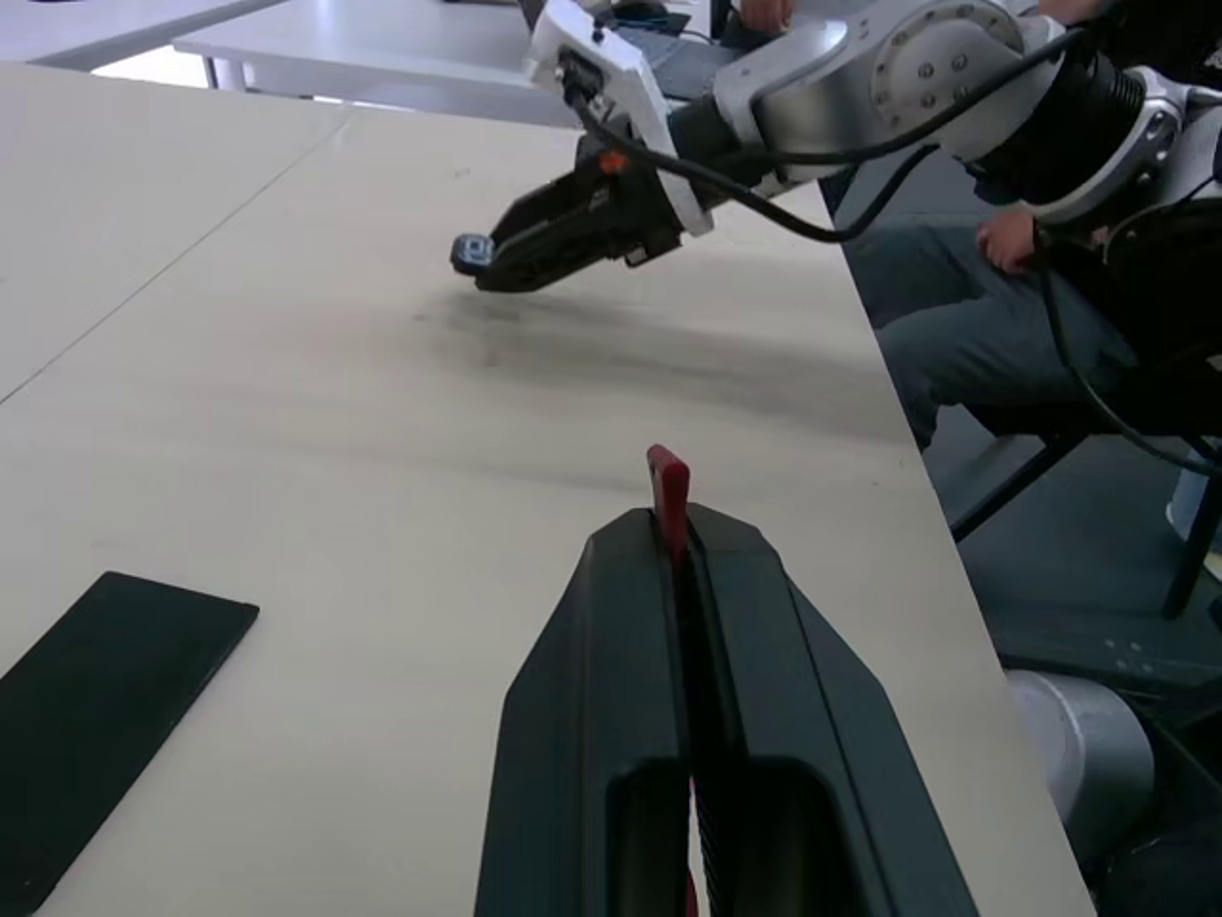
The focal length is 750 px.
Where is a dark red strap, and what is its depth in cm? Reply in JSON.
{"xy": [667, 490], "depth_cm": 8.2}
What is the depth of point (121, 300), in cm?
37.6
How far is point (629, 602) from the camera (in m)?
0.072
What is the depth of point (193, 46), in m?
0.964
